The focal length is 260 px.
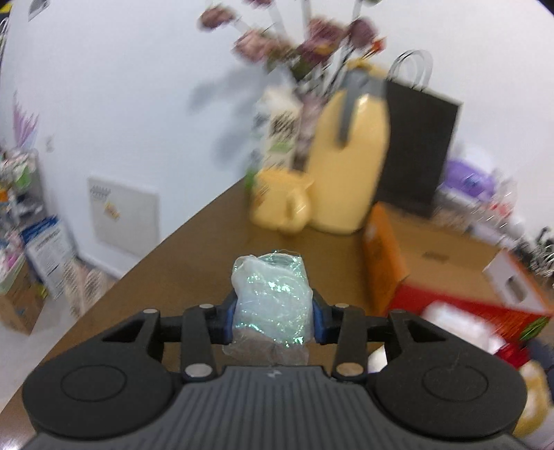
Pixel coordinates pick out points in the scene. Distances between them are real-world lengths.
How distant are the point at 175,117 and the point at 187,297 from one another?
2.163 feet

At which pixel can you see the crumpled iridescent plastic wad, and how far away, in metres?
(272, 298), 0.122 metres

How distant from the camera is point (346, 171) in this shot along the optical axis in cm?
41.9

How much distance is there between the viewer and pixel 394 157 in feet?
1.72

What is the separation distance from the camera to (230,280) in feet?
1.00

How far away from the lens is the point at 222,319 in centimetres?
10.2

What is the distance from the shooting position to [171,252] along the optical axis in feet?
1.09

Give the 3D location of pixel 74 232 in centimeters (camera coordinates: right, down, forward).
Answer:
(-109.4, 0.4, 109.6)

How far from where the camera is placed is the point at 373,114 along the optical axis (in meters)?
0.38

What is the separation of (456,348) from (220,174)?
76.8cm

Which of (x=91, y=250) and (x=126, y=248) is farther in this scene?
(x=91, y=250)

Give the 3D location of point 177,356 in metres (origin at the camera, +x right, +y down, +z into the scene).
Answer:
(-0.086, 0.110, 0.198)

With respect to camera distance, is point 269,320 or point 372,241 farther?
point 372,241

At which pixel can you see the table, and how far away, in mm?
(194, 249), 348 mm

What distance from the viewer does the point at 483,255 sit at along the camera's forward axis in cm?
41.7

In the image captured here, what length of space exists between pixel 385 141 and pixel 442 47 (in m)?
0.41

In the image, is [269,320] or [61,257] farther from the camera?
[61,257]

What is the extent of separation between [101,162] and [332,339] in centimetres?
110.3

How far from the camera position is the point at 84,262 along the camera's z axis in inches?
46.24
